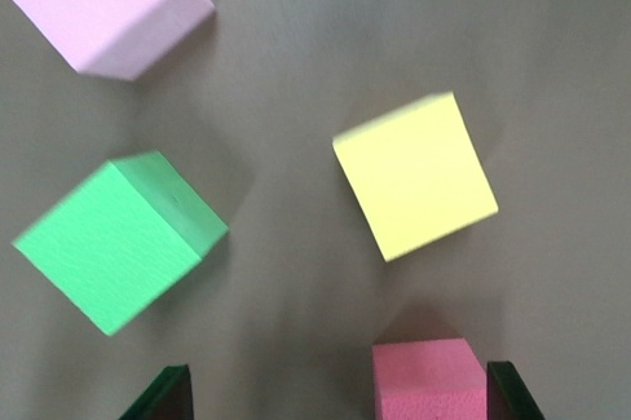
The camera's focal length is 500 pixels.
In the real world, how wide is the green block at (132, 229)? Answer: Around 7.9 cm, I'd say.
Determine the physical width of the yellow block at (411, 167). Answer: 5.9 cm, roughly.
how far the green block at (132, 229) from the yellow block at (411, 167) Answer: About 13.1 cm, straight-line.
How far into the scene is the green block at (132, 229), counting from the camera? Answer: Its depth is about 22.7 cm.
